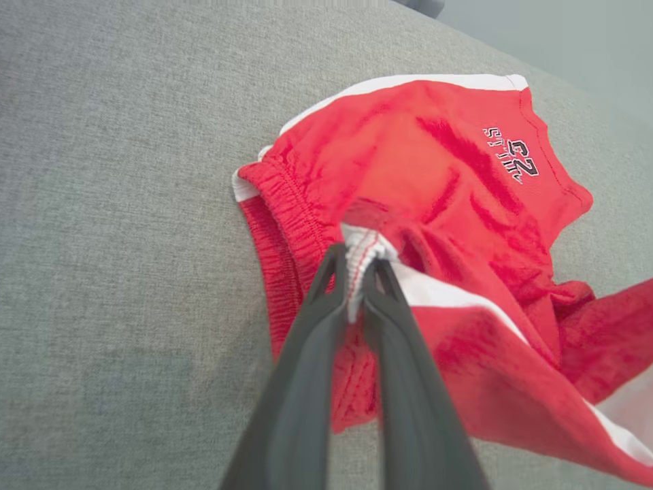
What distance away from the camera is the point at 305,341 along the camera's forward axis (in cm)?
7.0

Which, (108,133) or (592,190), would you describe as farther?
(592,190)

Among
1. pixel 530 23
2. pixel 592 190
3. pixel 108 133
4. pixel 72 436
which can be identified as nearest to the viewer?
pixel 72 436

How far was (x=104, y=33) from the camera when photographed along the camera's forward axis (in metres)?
0.185

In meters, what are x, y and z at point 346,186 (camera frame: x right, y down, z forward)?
(0.013, -0.037, 0.209)

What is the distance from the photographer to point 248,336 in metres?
0.171

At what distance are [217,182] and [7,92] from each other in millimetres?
108

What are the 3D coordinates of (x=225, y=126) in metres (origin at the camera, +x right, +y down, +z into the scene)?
(-0.058, -0.069, 0.194)

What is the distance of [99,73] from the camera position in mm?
178

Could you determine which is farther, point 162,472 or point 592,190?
point 592,190

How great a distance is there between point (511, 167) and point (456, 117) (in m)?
0.064

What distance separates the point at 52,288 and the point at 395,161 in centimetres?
20.3

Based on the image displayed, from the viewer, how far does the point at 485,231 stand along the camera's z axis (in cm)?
24.2

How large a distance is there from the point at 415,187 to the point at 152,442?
0.207 metres

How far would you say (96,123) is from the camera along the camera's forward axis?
0.560 ft

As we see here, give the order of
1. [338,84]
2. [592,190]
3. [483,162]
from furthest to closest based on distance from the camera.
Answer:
[592,190], [483,162], [338,84]

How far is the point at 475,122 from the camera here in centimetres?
26.4

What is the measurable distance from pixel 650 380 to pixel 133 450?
0.215m

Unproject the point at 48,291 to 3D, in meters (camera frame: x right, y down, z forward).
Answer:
(-0.121, 0.020, 0.148)

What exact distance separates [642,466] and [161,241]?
0.689 ft

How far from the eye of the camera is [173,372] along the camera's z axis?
15.8 centimetres

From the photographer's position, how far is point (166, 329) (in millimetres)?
160

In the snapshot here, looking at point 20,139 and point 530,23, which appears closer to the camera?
point 20,139
